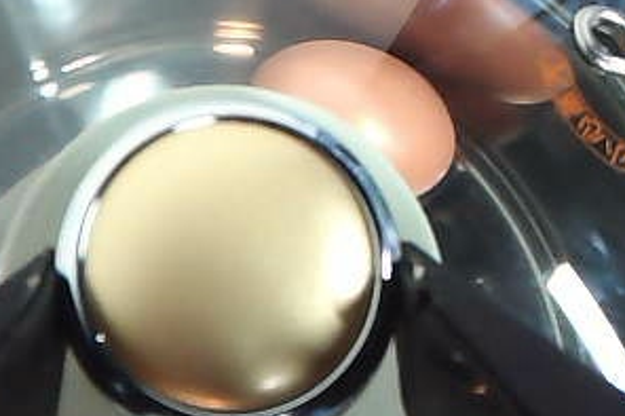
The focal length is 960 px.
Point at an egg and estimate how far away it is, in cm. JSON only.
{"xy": [355, 83], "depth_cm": 24.8}
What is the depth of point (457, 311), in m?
0.108
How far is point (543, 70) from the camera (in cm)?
22.2
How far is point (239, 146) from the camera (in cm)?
12.4
